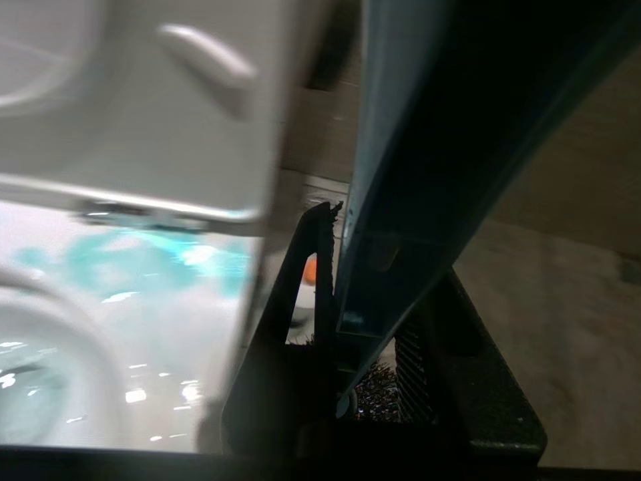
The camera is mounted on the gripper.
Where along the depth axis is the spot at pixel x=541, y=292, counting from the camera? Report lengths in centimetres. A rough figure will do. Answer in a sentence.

The spot at pixel x=541, y=292 is at a depth of 94 cm.

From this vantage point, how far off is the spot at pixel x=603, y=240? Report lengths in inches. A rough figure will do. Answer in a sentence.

From the viewpoint of this photo, the spot at pixel x=603, y=240 is 38 in away.

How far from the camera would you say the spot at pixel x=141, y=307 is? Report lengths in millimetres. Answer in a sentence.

The distance from the camera to the spot at pixel x=141, y=307 is 349 mm.

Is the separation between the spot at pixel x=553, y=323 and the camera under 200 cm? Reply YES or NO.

YES.

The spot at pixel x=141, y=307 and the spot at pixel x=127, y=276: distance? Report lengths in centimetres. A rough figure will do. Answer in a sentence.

From the spot at pixel x=141, y=307 to the spot at pixel x=127, y=276 it is 3 cm.

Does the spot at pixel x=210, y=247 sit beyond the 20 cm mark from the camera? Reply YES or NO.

YES.

